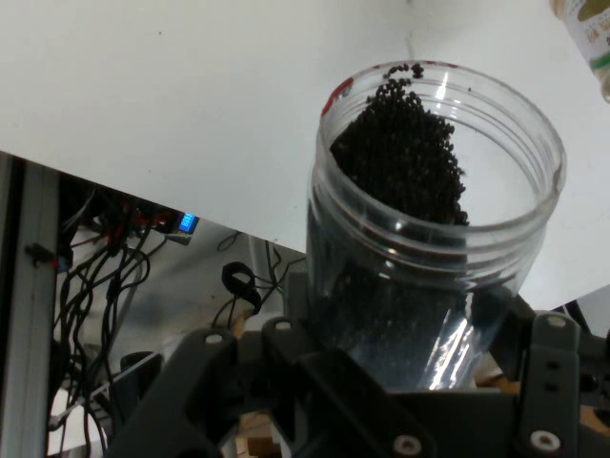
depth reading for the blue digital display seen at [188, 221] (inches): 33.7
